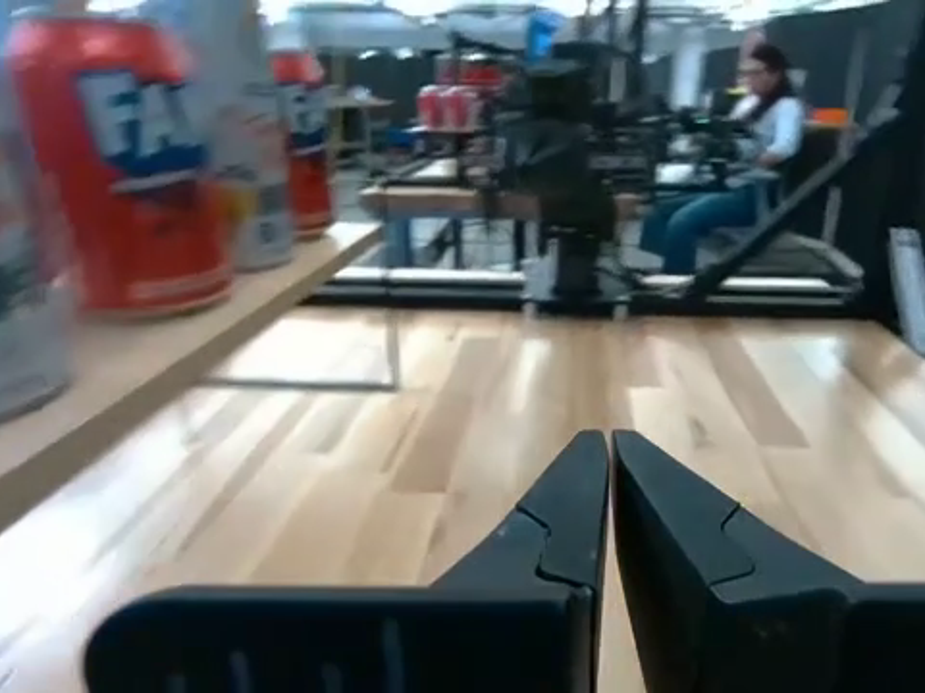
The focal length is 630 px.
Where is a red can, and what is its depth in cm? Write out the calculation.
Pixel: (295, 66)
Edge pixels: (295, 50), (320, 235)
Apparent size = √((320 − 295)² + (235 − 50)²) = 187 px
True size ≈ 11.9 cm
Distance = focal length × true size / apparent size = 630 × 11.9 / 187 = 40.1 cm
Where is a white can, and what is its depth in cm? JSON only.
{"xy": [0, 295], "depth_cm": 18.5}
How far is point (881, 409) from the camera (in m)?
0.535
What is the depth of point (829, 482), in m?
0.430
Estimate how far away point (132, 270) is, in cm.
26.4
